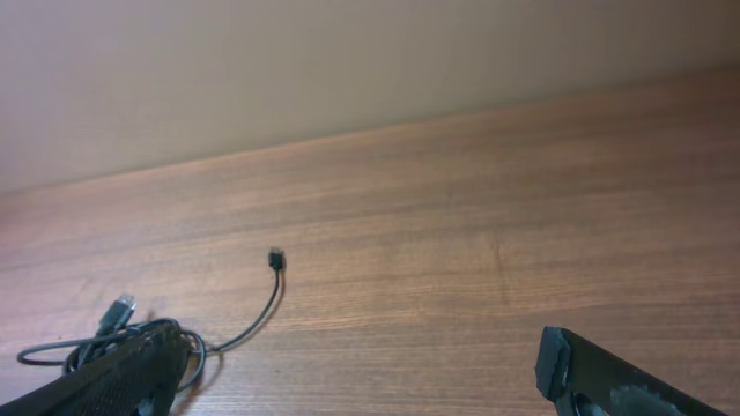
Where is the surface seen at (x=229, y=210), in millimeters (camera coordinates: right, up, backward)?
(-190, -5, -520)

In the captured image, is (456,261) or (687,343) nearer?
(687,343)

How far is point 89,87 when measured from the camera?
24.37 inches

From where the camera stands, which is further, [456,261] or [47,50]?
[47,50]

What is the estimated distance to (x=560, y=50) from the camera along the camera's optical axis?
21.69 inches

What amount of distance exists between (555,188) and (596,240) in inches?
3.37

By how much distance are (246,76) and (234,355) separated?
440mm

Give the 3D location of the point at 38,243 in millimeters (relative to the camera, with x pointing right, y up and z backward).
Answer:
(-496, -55, -561)

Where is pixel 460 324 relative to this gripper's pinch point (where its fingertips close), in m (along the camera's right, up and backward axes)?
(0.077, -0.060, -0.209)

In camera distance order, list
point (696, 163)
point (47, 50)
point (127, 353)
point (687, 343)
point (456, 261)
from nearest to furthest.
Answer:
1. point (127, 353)
2. point (687, 343)
3. point (456, 261)
4. point (696, 163)
5. point (47, 50)

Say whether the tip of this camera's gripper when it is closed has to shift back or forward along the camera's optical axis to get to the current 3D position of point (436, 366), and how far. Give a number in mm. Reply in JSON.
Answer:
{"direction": "forward", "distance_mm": 185}

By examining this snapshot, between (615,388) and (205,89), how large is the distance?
66.6 centimetres

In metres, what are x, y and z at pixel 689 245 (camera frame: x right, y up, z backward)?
(0.275, -0.033, -0.315)

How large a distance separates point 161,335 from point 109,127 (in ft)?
2.396

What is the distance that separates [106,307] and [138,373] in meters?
0.422

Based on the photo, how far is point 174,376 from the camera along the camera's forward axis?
90 millimetres

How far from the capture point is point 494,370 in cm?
26.8

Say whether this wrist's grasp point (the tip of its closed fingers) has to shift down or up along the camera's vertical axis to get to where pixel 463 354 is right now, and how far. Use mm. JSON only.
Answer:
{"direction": "down", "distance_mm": 76}

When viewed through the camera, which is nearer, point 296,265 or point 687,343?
point 687,343

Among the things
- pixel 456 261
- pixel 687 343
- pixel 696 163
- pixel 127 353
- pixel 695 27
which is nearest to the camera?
pixel 127 353

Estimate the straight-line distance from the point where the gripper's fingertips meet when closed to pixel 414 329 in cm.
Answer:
22.8

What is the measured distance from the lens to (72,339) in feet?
1.262

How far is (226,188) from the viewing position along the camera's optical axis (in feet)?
1.872

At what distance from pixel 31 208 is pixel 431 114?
729 millimetres

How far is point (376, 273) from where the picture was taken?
1.206 feet

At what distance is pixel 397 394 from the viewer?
10.61 inches

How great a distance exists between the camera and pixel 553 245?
0.348 meters
